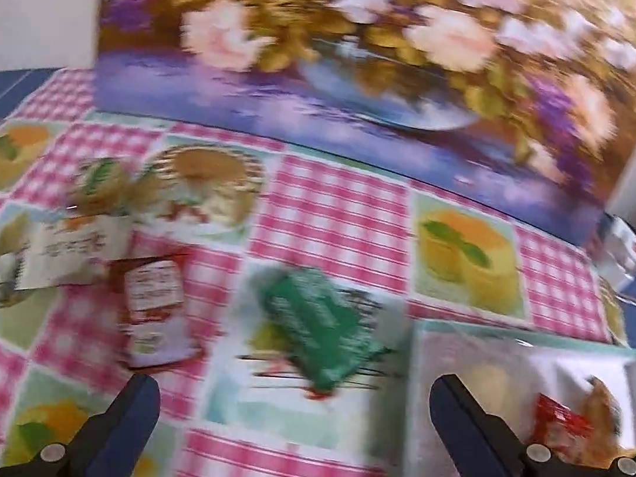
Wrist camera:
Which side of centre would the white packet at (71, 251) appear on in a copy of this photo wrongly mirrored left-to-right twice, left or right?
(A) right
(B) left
(B)
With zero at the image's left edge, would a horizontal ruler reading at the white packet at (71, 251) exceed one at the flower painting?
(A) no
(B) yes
(A)
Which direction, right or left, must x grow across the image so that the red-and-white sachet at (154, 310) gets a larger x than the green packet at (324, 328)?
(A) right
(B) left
(B)
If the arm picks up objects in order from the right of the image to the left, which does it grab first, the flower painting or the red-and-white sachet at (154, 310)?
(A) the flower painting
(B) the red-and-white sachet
(A)
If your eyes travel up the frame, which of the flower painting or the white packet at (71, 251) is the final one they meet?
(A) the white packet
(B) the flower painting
(B)
